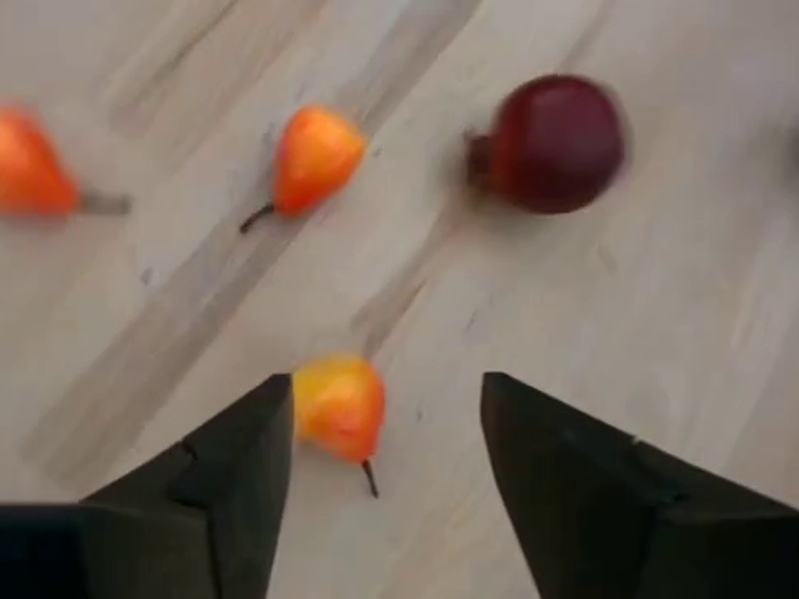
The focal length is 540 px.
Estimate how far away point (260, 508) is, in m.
0.08
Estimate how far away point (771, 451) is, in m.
0.21
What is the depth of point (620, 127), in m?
0.18
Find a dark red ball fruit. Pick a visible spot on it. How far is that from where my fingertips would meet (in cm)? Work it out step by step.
Where the fingertips would meet: at (388, 394), depth: about 10.9 cm
Dark red ball fruit: at (548, 158), depth: about 17.4 cm
Forward = object depth - fingertip depth = 17.4 - 10.9 = 6.5 cm
Right of the fingertips: about 5.9 cm
Down from the fingertips: about -6.5 cm
Distance = sqrt(forward^2 + right^2 + down^2) = sqrt(6.5^2 + 5.9^2 + (-6.5)^2) = 10.9 cm
